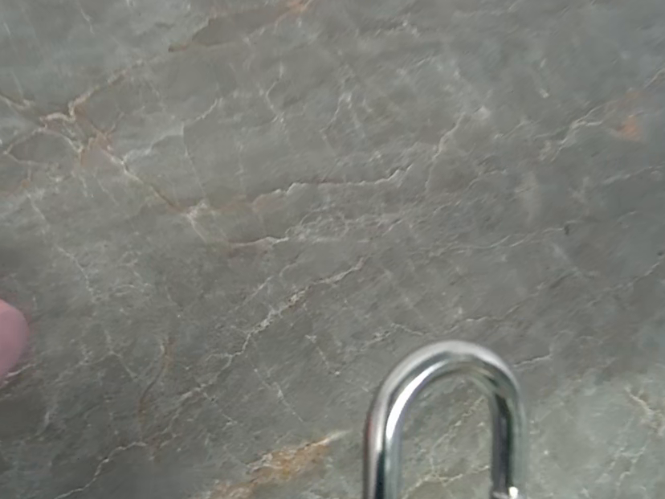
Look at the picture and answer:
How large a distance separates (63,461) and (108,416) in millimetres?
20

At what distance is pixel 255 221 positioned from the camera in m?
0.230

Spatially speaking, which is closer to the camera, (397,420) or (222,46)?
(397,420)

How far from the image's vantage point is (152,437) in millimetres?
181

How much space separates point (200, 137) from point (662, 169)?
0.232 meters

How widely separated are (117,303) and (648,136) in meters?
0.276

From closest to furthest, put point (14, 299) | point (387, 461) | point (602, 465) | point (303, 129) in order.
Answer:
point (387, 461), point (14, 299), point (602, 465), point (303, 129)

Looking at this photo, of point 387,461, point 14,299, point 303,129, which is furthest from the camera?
point 303,129

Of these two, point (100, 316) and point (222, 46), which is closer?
point (100, 316)

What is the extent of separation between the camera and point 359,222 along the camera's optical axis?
0.792ft

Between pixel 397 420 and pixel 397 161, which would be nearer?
pixel 397 420

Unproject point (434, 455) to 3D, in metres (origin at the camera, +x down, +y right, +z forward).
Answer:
(0.074, 0.039, 0.202)

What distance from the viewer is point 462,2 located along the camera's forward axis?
1.046 ft

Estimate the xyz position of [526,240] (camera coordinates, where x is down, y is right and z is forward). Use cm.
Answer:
(-0.2, 8.8, 25.8)

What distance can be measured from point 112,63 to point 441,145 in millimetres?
155

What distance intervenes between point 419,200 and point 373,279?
4.5 cm

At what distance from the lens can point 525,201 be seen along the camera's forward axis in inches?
10.56

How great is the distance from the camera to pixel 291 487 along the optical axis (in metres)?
0.184

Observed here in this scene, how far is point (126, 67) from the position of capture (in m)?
0.250

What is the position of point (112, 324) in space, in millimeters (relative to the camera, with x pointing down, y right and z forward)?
(26, -83, 196)

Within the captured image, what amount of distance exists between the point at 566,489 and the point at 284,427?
0.371 ft

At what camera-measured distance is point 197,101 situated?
0.822 ft

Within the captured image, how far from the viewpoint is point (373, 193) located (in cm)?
25.0
